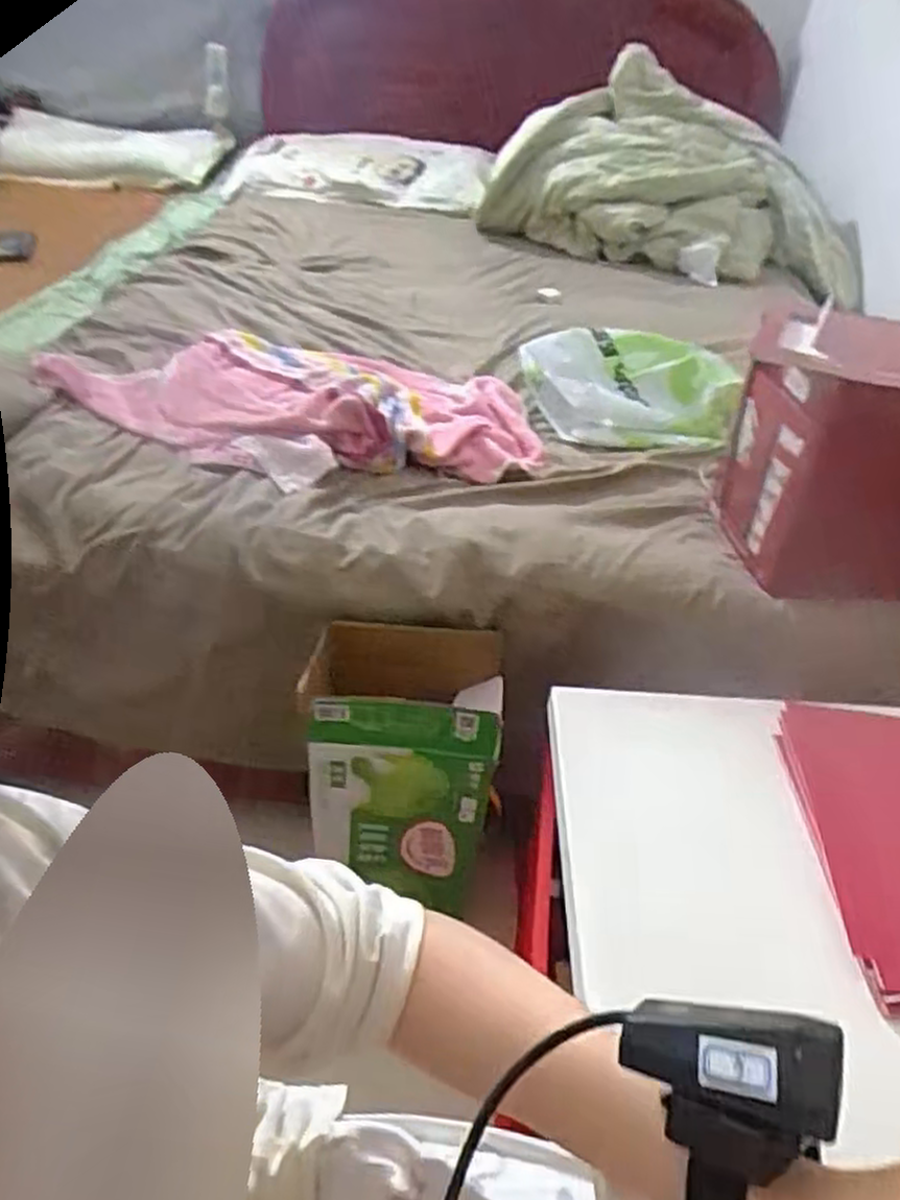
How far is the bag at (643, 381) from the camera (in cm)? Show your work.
Endpoints: (523, 378), (743, 385)
True size ≈ 31.8 cm
Size in the image = √((743 - 523)² + (385 - 378)²) = 220 px
Focal length ≈ 770 px
Distance = focal length · true size / size in the image = 770 · 31.8 / 220 = 111.3 cm
